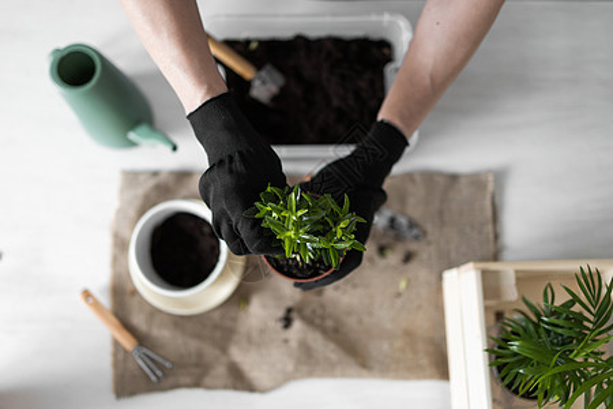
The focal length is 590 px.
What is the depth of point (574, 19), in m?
0.888
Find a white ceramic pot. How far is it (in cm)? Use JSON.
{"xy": [166, 289], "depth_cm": 74.9}
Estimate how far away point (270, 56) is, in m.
0.844
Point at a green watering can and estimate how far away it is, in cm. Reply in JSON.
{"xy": [104, 98], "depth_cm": 73.7}
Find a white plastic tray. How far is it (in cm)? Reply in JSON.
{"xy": [319, 29], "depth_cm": 85.3}
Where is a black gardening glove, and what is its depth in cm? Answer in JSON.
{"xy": [358, 187], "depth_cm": 71.4}
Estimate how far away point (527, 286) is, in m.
0.729
